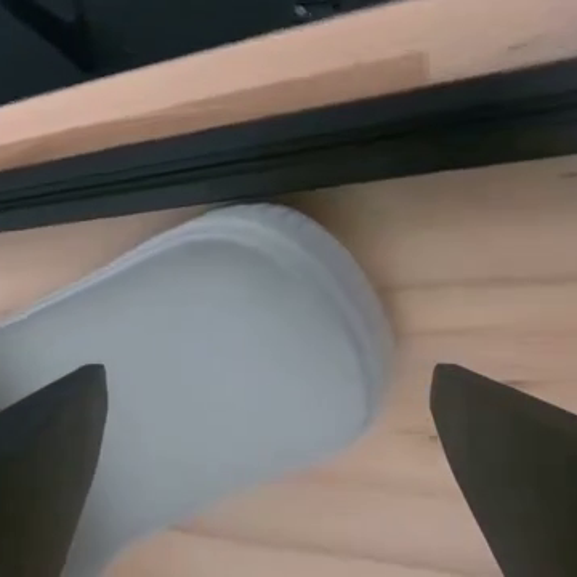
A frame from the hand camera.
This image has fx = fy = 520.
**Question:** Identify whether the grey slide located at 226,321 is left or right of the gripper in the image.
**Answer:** I'd say left.

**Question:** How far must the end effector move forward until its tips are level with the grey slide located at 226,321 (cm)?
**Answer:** I'd say 5.7 centimeters.

